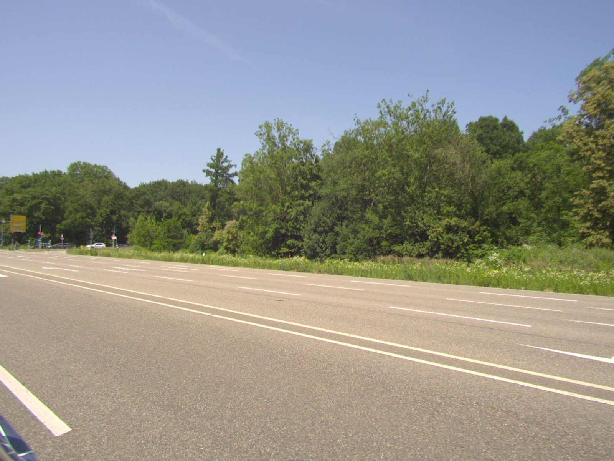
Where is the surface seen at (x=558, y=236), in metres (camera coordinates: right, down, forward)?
(20.31, 0.49, 31.40)

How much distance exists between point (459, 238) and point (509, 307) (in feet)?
65.8

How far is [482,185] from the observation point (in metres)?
31.2

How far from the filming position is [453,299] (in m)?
12.5

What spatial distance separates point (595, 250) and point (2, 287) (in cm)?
3028

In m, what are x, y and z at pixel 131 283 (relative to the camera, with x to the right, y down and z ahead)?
(-6.58, 1.93, 14.24)

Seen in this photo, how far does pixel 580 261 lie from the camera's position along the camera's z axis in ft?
79.1

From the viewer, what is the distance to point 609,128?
86.4ft

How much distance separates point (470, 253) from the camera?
29.5 metres

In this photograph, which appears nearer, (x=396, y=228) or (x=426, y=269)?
(x=426, y=269)

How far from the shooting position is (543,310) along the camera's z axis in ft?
33.6

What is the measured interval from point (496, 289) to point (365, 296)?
8.25 metres

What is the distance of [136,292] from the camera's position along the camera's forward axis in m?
11.2

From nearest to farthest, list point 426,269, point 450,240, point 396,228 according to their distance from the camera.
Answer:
point 426,269, point 450,240, point 396,228

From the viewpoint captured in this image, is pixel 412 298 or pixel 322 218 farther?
pixel 322 218

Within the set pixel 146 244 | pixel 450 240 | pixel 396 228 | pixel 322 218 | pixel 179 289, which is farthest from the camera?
pixel 146 244

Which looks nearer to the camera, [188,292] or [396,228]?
[188,292]

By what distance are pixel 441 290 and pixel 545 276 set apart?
5.07 m

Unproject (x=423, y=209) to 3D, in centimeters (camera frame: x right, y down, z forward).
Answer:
(985, -173, 3267)

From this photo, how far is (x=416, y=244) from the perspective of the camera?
33.3 meters

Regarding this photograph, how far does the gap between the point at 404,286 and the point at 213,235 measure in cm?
6160

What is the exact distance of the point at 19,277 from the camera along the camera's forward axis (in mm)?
15445

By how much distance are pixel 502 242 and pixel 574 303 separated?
2020 centimetres
